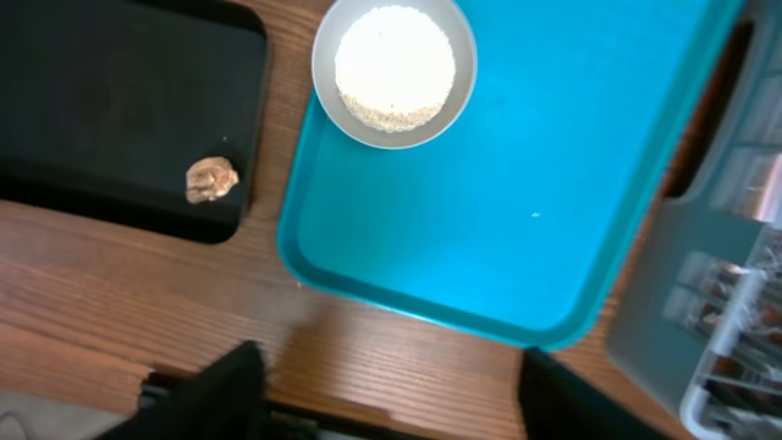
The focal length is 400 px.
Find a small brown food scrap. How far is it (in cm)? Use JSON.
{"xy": [213, 176], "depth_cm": 33.7}
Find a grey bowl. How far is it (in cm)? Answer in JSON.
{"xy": [449, 23], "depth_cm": 29.9}
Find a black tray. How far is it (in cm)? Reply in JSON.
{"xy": [135, 75], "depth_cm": 33.3}
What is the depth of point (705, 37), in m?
0.323
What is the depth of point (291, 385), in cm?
40.0
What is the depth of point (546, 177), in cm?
35.3
